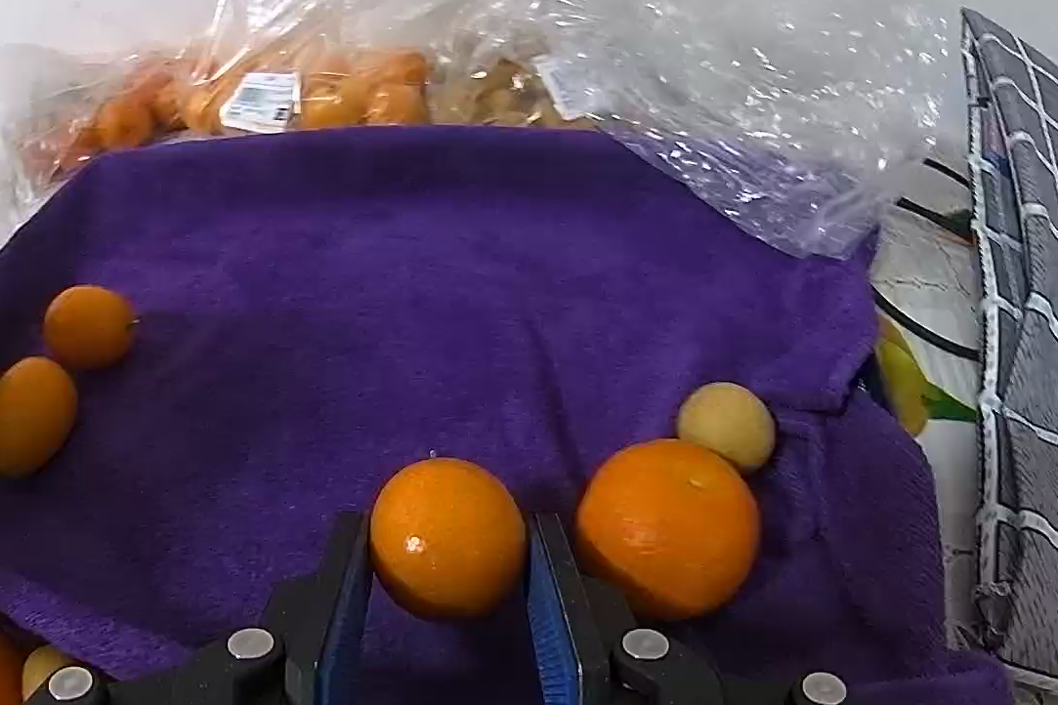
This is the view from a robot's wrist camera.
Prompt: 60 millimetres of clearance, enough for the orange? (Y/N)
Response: Y

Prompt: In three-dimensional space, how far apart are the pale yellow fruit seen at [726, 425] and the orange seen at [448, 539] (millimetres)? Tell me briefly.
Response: The distance is about 76 millimetres.

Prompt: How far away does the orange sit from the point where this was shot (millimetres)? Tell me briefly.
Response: I'd estimate 104 millimetres.

